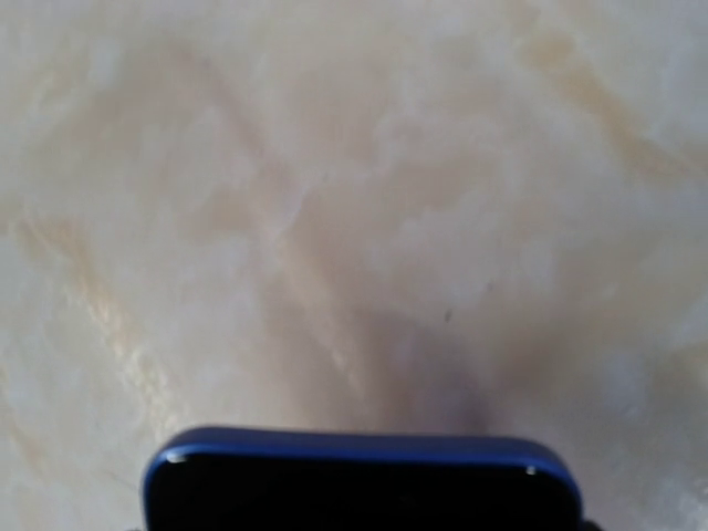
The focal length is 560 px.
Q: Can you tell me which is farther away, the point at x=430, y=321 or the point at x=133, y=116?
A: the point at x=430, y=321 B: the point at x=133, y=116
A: B: the point at x=133, y=116
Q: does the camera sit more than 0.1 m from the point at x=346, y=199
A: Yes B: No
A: A: Yes
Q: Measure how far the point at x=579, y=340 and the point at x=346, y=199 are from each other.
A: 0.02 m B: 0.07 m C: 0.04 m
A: B: 0.07 m
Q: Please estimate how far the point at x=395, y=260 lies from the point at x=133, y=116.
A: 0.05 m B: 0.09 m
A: B: 0.09 m
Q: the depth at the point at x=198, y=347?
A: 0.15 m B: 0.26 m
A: A: 0.15 m
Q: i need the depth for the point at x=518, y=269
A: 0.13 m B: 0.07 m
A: A: 0.13 m
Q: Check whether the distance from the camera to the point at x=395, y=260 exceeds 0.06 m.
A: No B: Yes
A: B: Yes
